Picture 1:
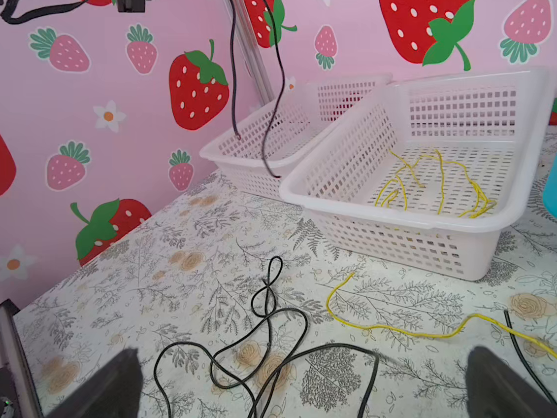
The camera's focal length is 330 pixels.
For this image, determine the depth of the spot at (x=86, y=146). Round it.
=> approximately 28in
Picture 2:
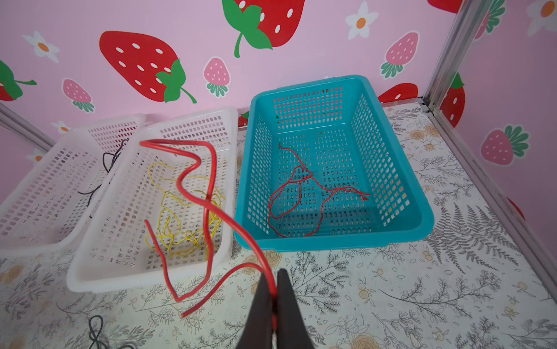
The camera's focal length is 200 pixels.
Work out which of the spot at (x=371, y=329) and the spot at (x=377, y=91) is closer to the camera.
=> the spot at (x=371, y=329)
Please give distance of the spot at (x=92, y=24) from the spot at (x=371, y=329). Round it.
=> approximately 29in
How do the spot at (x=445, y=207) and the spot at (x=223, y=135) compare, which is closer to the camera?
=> the spot at (x=445, y=207)
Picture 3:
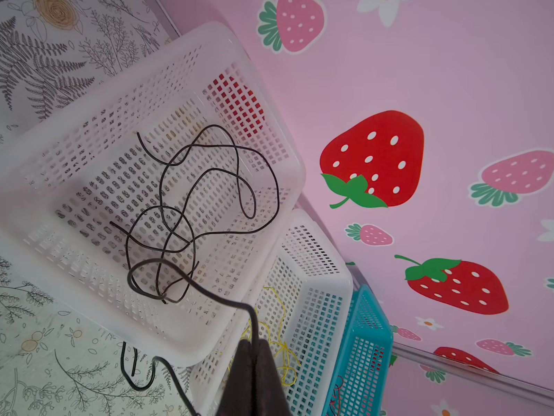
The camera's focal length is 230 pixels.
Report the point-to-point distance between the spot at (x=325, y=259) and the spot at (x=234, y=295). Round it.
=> approximately 10in
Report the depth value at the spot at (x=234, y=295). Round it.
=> approximately 12in
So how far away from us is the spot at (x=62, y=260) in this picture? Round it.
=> approximately 8in
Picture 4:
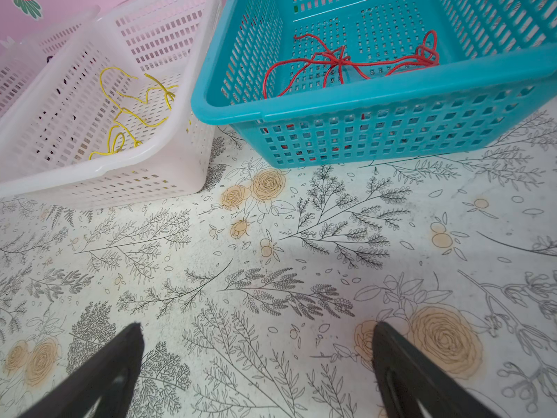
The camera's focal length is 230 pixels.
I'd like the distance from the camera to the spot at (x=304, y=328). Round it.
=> approximately 7in
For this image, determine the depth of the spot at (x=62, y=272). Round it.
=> approximately 10in
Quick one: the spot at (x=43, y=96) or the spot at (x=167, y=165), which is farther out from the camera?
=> the spot at (x=43, y=96)
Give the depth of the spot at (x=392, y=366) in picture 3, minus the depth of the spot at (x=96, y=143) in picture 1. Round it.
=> 5in
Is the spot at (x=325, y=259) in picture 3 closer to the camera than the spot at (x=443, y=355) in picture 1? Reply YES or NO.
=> NO
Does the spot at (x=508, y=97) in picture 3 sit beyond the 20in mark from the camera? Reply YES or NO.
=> NO
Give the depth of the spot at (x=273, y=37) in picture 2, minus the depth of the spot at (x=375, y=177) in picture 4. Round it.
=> 8in
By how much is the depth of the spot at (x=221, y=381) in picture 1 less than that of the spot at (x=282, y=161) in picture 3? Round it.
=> 3in
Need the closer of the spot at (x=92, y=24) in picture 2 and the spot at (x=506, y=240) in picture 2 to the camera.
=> the spot at (x=506, y=240) in picture 2
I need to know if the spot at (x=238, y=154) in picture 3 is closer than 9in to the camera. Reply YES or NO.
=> NO
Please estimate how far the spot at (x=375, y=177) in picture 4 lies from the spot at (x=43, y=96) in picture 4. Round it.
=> approximately 17in
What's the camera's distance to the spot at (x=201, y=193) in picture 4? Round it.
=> approximately 11in
